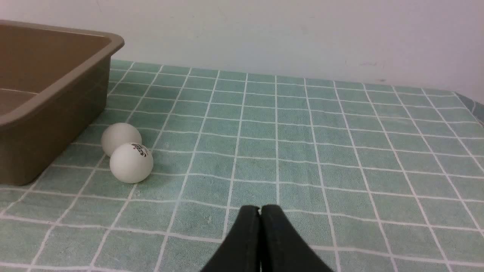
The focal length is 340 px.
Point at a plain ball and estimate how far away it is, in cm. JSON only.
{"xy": [121, 138], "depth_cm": 35.9}
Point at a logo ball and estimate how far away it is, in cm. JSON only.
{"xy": [131, 163], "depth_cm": 32.9}
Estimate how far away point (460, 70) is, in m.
0.567
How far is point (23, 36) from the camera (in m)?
0.435
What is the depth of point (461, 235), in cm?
31.2
